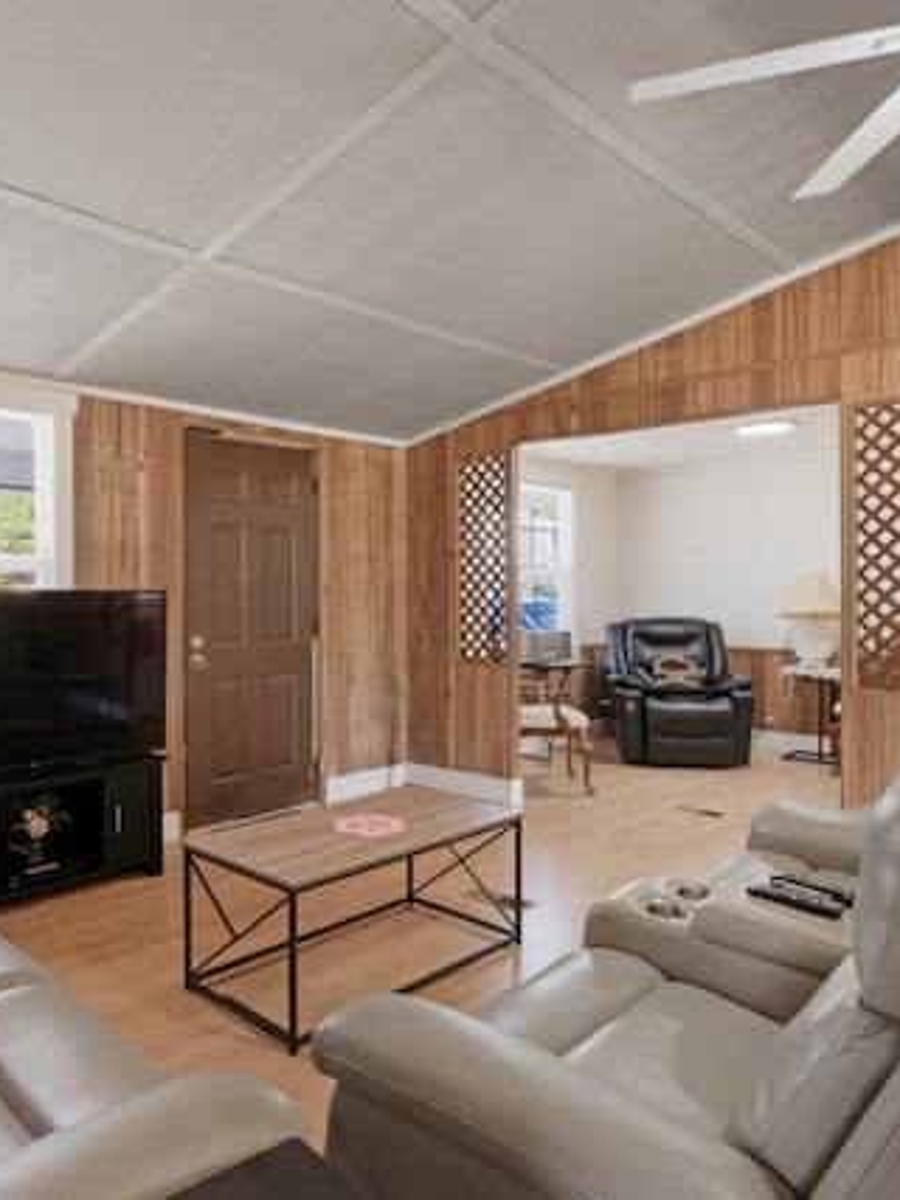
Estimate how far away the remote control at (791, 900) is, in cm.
185.5
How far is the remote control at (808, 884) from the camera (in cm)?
198.3
